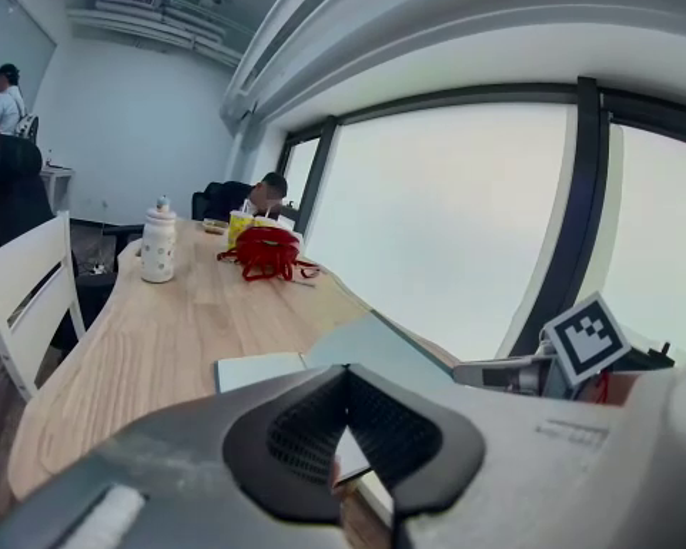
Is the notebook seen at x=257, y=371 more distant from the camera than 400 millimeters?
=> no
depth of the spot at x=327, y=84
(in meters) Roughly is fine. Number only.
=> 1.11
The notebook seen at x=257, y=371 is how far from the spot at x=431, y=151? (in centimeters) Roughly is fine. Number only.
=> 116
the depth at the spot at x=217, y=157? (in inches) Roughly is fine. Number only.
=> 100
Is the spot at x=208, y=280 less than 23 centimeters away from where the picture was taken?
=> no
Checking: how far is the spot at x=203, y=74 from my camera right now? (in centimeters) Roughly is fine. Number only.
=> 193
